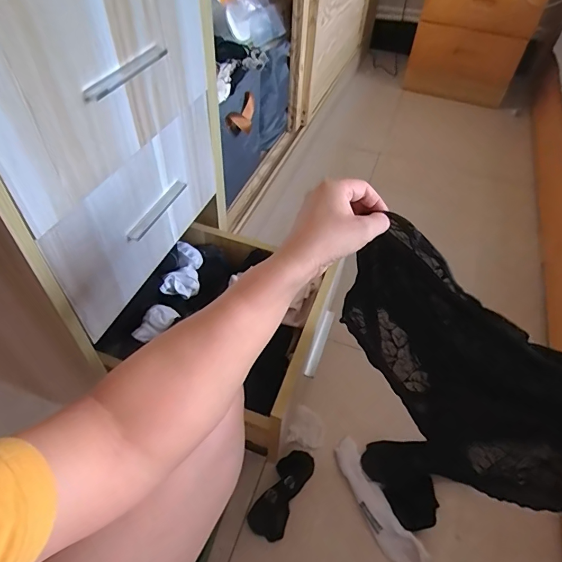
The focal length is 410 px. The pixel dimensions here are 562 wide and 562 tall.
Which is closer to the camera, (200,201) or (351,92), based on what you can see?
(200,201)

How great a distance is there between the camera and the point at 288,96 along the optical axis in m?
1.22

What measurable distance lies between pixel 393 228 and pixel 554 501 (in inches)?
11.81

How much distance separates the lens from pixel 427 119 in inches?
61.01

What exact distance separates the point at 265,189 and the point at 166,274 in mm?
467

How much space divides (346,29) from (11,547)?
5.624 feet

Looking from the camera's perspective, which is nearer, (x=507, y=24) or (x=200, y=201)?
(x=200, y=201)

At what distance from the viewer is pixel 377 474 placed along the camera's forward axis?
0.75 meters

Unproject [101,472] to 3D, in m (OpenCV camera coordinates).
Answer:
(-0.121, 0.129, 0.275)

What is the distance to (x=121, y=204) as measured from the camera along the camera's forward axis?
52.0 centimetres

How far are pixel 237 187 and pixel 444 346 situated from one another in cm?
73.0

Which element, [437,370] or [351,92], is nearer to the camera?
[437,370]

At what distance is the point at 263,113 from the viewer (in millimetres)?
1155

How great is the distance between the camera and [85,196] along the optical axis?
0.45 metres

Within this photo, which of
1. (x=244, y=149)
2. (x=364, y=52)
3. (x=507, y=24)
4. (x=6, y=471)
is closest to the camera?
(x=6, y=471)

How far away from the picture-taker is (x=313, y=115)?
4.637ft

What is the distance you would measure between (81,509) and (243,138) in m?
0.86

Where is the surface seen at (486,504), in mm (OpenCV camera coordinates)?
(344, 374, 683)

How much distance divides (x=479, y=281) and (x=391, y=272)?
0.91 metres

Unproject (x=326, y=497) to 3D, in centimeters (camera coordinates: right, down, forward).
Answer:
(7.9, 38.0, 71.5)

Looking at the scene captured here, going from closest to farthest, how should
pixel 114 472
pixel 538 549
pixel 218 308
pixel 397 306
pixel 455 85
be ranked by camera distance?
pixel 114 472
pixel 218 308
pixel 397 306
pixel 538 549
pixel 455 85

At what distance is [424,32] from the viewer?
5.298 ft

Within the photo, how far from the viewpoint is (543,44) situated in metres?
1.70
